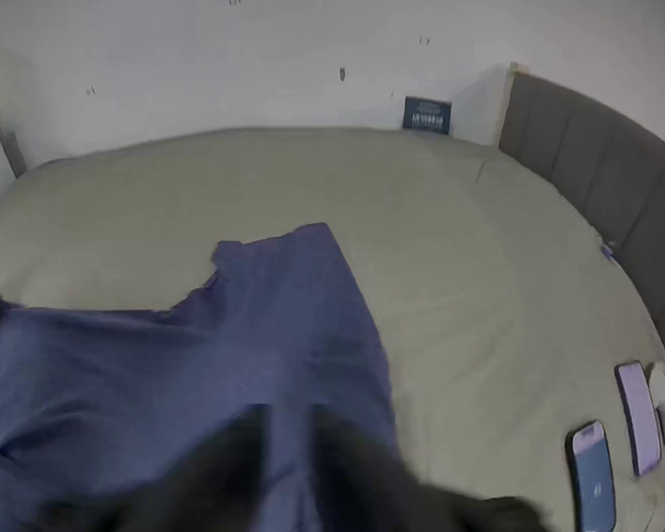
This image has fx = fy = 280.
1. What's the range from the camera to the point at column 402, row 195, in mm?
511
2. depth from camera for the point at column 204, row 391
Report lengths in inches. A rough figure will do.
9
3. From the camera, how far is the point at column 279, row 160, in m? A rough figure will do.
0.63
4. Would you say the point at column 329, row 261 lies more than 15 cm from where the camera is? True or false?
true
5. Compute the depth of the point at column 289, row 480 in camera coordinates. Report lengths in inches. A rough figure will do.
7
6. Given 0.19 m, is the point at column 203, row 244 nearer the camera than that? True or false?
false
